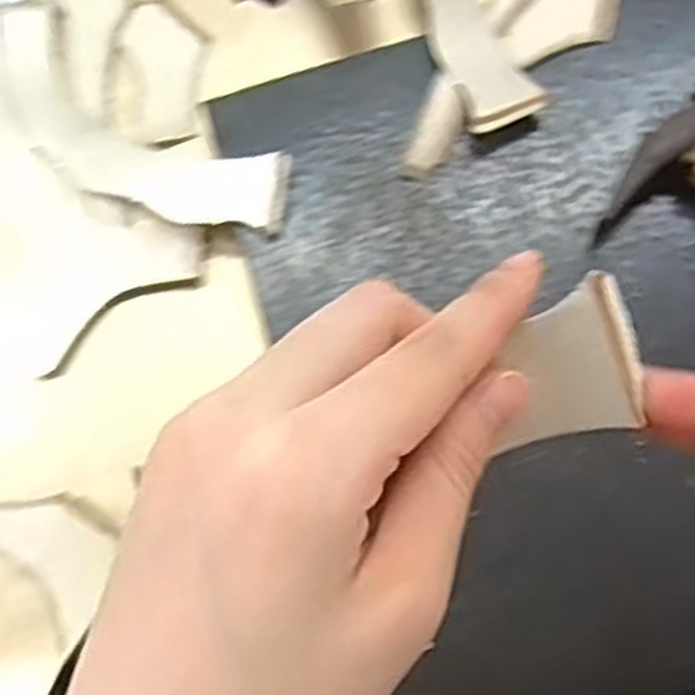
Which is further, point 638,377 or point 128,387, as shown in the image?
point 128,387

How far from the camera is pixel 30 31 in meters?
0.472

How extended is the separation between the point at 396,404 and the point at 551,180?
257mm

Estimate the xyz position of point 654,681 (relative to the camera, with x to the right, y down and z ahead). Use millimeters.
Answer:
(115, 124, 365)

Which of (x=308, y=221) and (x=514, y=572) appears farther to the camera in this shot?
(x=308, y=221)

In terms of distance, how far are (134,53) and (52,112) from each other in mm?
50

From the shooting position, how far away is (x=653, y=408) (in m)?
0.223

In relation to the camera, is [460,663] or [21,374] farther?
[21,374]

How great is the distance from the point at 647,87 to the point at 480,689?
26.8 cm

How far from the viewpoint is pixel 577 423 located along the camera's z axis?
22.4 centimetres

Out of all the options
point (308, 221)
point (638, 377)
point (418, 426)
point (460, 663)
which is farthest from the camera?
point (308, 221)

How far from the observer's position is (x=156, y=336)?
0.443m

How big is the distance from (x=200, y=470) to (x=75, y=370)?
27.0 cm

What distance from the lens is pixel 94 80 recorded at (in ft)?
1.537

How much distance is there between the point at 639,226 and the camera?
1.352 feet

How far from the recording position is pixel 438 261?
0.416 metres

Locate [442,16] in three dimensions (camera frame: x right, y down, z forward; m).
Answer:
(0.044, -0.153, 0.437)

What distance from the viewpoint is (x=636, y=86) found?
0.430 meters

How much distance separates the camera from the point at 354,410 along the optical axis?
0.189m

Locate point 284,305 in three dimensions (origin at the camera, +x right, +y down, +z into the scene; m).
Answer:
(-0.027, -0.019, 0.422)

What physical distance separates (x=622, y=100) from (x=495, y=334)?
259mm

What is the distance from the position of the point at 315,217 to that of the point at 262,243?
2.6 cm

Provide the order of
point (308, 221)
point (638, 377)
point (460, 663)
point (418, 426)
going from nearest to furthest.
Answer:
point (418, 426) < point (638, 377) < point (460, 663) < point (308, 221)
